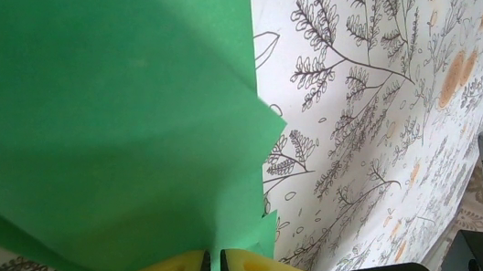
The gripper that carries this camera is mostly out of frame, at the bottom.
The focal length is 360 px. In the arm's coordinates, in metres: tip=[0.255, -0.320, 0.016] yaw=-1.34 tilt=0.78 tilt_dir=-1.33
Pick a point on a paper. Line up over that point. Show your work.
Paper: pixel (76, 78)
Where the gripper would land: (205, 257)
Offset right in the picture ≈ -0.027 m
Offset up in the picture ≈ 0.057 m
Picture right, in the arm's axes = (cos(yaw), sin(yaw)) = (cos(-1.34), sin(-1.34)) = (0.229, -0.973)
Picture up, in the arm's axes = (-sin(yaw), cos(yaw)) = (0.973, 0.229)
Move = offset right × picture right + offset up × picture up = -0.027 × (0.229, -0.973) + 0.057 × (0.973, 0.229) = (0.049, 0.039) m
New position = tip + move = (0.255, -0.320) + (0.049, 0.039) = (0.304, -0.281) m
Distance to move = √(0.049² + 0.039²) = 0.063 m
Lined up before moving (within 0.02 m)? 0.063 ≥ 0.02, so no
